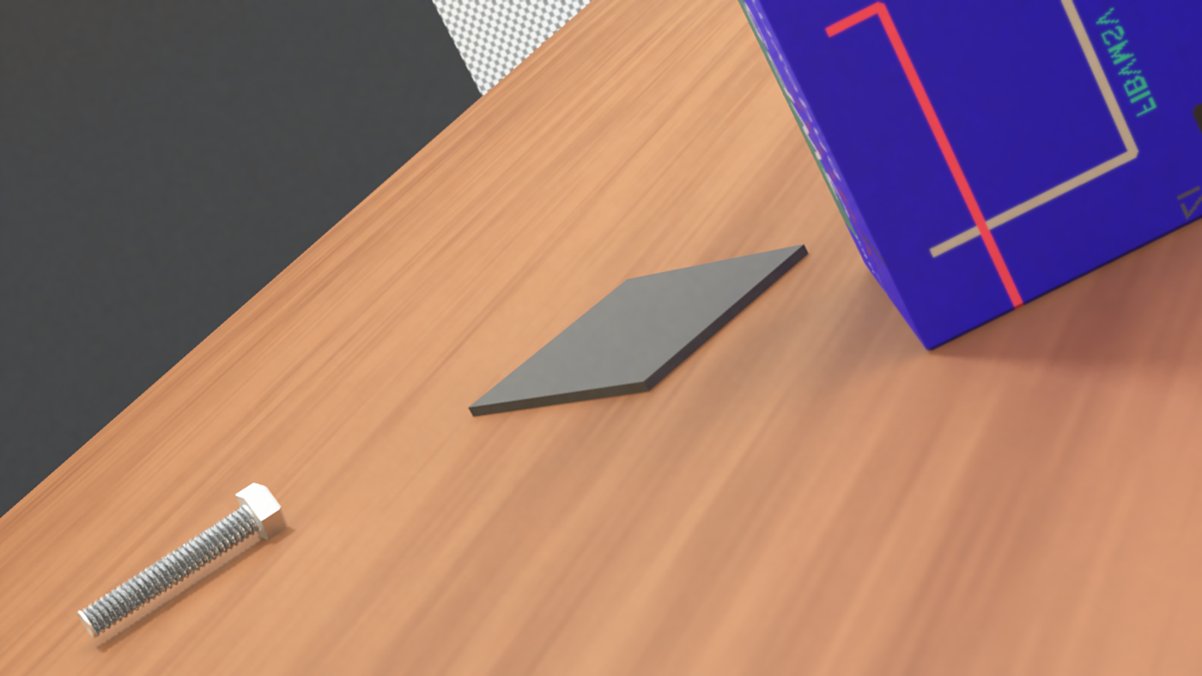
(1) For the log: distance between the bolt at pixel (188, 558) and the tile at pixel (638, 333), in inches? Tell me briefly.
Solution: approx 3.6 inches
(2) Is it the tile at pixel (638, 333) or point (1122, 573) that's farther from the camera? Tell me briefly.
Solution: That would be the tile at pixel (638, 333).
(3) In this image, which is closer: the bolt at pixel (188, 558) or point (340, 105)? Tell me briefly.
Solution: That's the bolt at pixel (188, 558).
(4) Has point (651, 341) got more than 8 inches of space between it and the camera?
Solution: Yes
